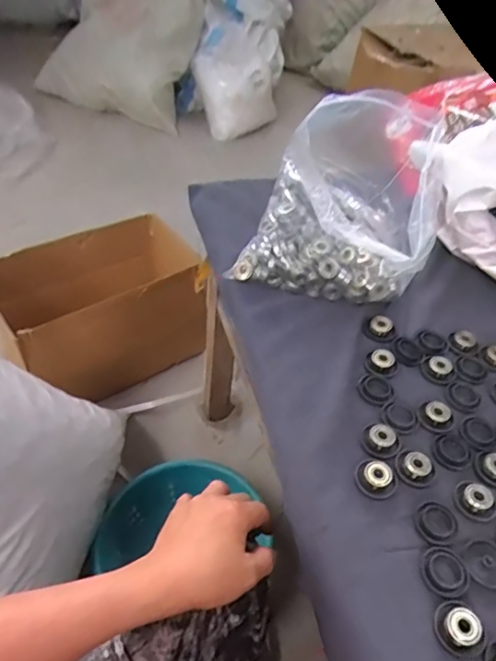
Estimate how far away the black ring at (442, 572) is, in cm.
37.1
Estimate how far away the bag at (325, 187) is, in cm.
55.9
